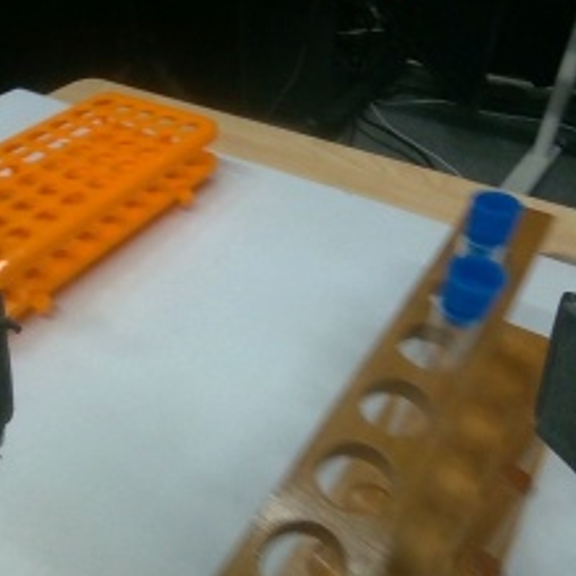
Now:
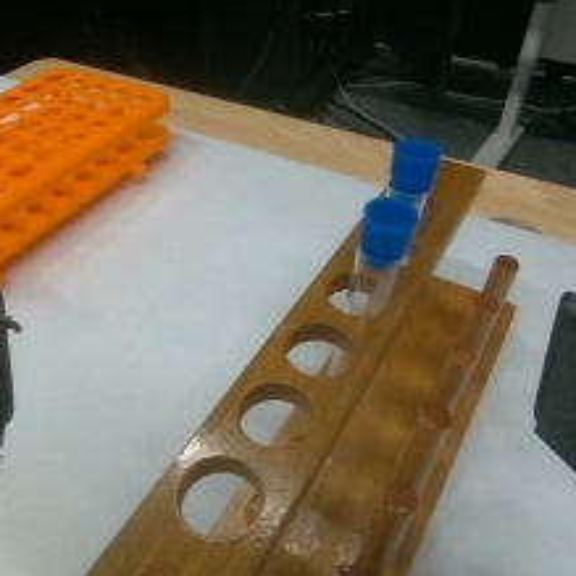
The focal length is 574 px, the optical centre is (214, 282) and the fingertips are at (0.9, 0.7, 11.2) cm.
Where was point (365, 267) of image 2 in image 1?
[442, 321]
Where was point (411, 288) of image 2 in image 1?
[485, 342]
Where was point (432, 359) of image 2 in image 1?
[495, 405]
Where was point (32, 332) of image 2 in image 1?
[86, 362]
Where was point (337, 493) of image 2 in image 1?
[405, 550]
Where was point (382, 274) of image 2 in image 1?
[459, 331]
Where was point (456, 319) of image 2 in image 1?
[518, 364]
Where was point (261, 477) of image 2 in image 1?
[342, 542]
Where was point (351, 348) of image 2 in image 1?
[426, 406]
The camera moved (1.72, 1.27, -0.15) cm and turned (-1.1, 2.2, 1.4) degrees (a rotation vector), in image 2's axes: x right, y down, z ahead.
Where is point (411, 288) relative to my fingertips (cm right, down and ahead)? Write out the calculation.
In image 1: (485, 342)
Lens distortion: small
With the camera's turn undone = (485, 342) rotated by (1.1, -2.2, -1.4) degrees = (459, 324)
Disparity in x = 459 - 411 = 48 px
Pixels from centre = 459 - 214 = 245 px
Depth = (focal length * move right - pixels from centre * move ahead) / disparity = (574 * 1.72 - 245 * (-0.15)) / 48 = (987.28 - (-36.75)) / 48 = 1024.03 / 48 = 21.3 cm
Right of the camera = (x - centre x) * depth / focal length = (411 - 214) * 21.3 / 574 = 7.3 cm
Down from the camera = (y - centre y) * depth / focal length = (288 - 282) * 21.3 / 574 = 0.2 cm
Offset = (right, down, depth) - fingertips = (7.3, 0.2, 21.3) - (0.9, 0.7, 11.2) = (6.4, -0.5, 10.1) cm
Between the fingers? no
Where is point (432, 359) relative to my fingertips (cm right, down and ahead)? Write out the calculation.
In image 1: (495, 405)
Lens distortion: small
With the camera's turn undone = (495, 405) rotated by (1.1, -2.2, -1.4) degrees = (470, 385)
Disparity in x = 470 - 432 = 38 px
Pixels from centre = 470 - 214 = 256 px
Depth = (focal length * move right - pixels from centre * move ahead) / disparity = (574 * 1.72 - 256 * (-0.15)) / 38 = (987.28 - (-38.4)) / 38 = 1025.68 / 38 = 27.0 cm
Right of the camera = (x - centre x) * depth / focal length = (432 - 214) * 27.0 / 574 = 10.3 cm
Down from the camera = (y - centre y) * depth / focal length = (359 - 282) * 27.0 / 574 = 3.6 cm
Offset = (right, down, depth) - fingertips = (10.3, 3.6, 27.0) - (0.9, 0.7, 11.2) = (9.4, 2.9, 15.8) cm
Between the fingers? no
